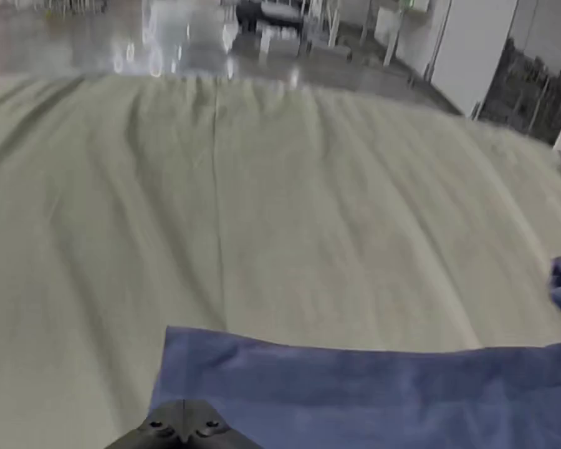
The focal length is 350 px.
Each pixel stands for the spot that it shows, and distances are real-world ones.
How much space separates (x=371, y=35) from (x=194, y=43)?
105.32 inches

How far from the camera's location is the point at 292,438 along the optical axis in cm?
17.2

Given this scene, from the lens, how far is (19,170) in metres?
0.29

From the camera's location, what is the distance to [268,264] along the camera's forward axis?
0.27m

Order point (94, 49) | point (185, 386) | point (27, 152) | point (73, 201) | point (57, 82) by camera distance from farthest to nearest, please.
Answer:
1. point (94, 49)
2. point (57, 82)
3. point (27, 152)
4. point (73, 201)
5. point (185, 386)

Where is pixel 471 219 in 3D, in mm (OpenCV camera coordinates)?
(241, -10, 412)

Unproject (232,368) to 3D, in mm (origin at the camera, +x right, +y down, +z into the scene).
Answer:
(-26, 84, 196)

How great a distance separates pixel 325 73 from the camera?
2678mm

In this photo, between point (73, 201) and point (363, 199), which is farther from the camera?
point (363, 199)

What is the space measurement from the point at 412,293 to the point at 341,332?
8.5 centimetres

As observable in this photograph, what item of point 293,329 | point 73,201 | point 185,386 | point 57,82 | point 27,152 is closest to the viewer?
point 185,386

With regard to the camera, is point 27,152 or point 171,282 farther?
point 27,152

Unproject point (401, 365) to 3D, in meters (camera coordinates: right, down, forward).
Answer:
(0.087, 0.093, 0.225)

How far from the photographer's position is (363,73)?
2.97 metres

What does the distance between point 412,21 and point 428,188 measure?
12.337ft

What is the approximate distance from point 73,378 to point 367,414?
17.6 centimetres

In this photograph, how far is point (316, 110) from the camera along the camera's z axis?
55.9 centimetres

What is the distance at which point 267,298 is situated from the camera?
0.25 metres

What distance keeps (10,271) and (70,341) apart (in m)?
0.08

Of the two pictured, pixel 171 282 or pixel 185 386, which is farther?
pixel 171 282

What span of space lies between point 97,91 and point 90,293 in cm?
40.2

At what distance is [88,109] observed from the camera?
0.42 metres

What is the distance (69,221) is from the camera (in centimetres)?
25.5
